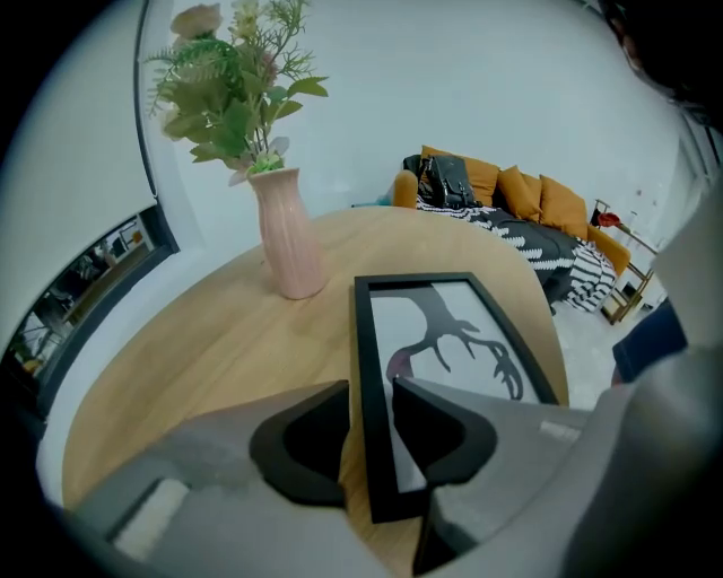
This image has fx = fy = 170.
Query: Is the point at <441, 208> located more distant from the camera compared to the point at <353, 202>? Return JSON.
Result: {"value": false}
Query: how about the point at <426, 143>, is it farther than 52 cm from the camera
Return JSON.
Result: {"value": true}
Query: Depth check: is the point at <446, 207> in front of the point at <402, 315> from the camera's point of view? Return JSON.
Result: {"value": false}
